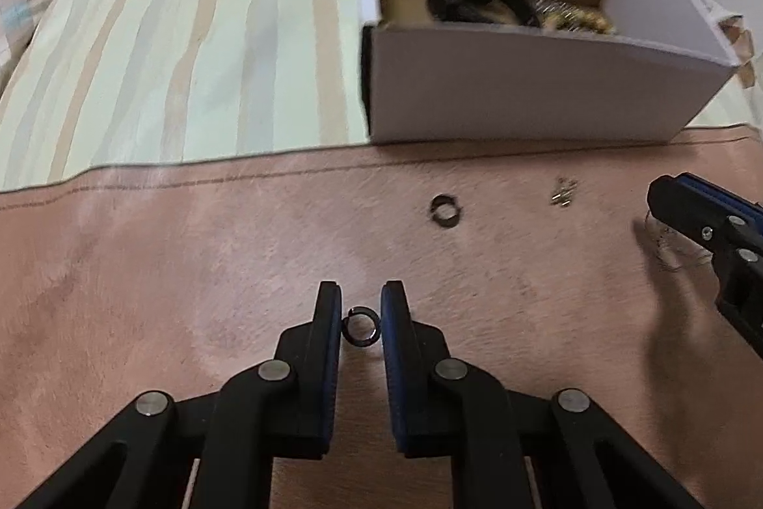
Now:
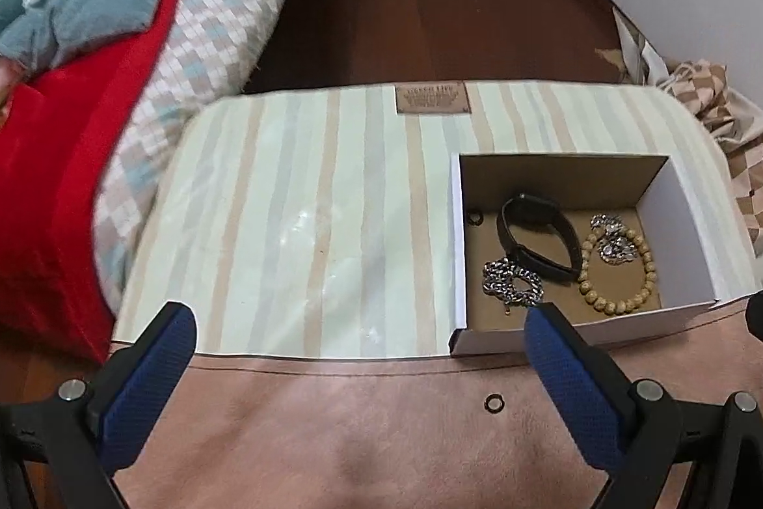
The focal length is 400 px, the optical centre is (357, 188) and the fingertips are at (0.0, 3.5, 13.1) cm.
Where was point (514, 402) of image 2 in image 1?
[477, 210]
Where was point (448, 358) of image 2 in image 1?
[366, 148]
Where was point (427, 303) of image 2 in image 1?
[332, 79]
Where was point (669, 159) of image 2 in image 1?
out of view
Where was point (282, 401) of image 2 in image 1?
[131, 226]
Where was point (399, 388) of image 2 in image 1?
[294, 192]
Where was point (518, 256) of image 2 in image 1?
[453, 19]
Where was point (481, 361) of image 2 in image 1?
[417, 151]
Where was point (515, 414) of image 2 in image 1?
[481, 229]
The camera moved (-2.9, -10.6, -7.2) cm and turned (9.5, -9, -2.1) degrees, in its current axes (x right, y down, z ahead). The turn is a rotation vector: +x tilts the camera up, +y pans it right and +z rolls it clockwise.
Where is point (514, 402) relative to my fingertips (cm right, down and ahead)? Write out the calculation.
In image 1: (477, 210)
Lens distortion: too large to triangulate
Estimated depth: about 22.6 cm
Right of the camera: about 10.6 cm
Down from the camera: about 14.4 cm
Offset = (right, down, depth) - fingertips = (10.6, 14.4, 22.6) - (0.0, 3.5, 13.1) = (10.6, 10.9, 9.5) cm
Is that point where the fingertips would close? no
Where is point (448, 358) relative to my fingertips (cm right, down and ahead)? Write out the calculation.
In image 1: (366, 148)
Lens distortion: too large to triangulate
Estimated depth: about 25.2 cm
Right of the camera: about 6.2 cm
Down from the camera: about 11.7 cm
Offset = (right, down, depth) - fingertips = (6.2, 11.7, 25.2) - (0.0, 3.5, 13.1) = (6.2, 8.2, 12.1) cm
Is that point where the fingertips would close? no
